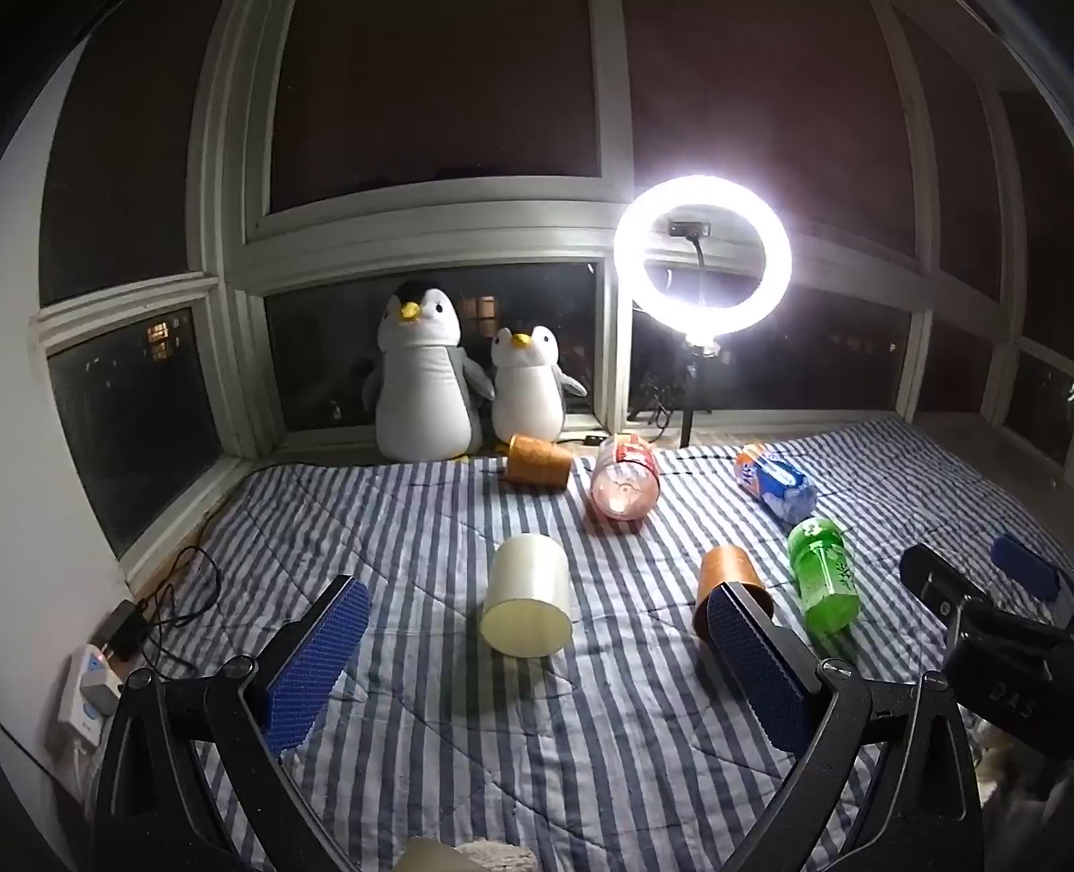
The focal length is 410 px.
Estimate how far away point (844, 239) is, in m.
0.616
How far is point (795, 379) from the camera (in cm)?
80.1
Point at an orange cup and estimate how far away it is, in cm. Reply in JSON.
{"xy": [535, 461], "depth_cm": 54.5}
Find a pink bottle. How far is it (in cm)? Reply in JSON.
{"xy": [624, 488], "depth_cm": 49.0}
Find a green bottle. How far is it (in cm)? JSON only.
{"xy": [822, 570], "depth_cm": 32.1}
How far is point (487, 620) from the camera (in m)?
0.308
